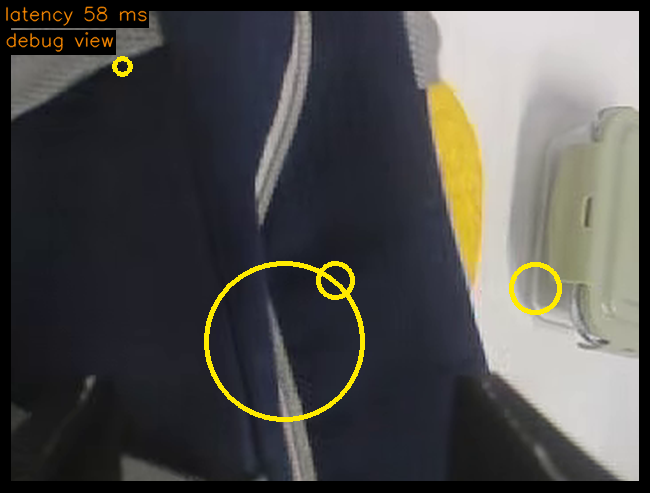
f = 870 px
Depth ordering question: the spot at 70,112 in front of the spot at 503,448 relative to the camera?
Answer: no
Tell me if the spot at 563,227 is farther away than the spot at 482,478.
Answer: yes
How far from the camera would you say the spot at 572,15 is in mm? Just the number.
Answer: 559
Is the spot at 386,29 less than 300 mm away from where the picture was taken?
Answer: yes
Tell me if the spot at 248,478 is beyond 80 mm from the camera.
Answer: yes
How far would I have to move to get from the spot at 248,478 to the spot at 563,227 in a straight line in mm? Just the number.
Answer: 381
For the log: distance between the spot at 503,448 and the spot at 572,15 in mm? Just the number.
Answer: 508
